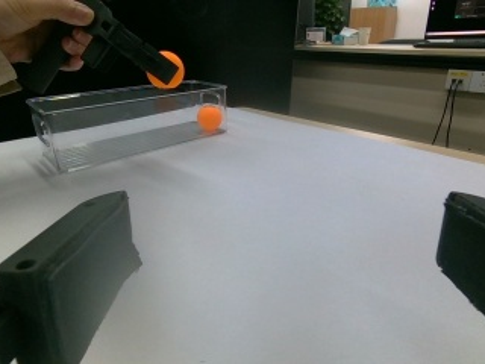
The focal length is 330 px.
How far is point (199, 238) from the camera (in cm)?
26.0
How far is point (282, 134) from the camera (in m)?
0.504
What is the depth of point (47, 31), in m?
0.330
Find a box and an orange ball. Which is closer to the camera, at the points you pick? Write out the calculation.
Box: pixel (97, 126), depth ≈ 38.9 cm
Orange ball: pixel (168, 55), depth ≈ 34.9 cm
Comparison: 34.9 < 38.9
Answer: orange ball
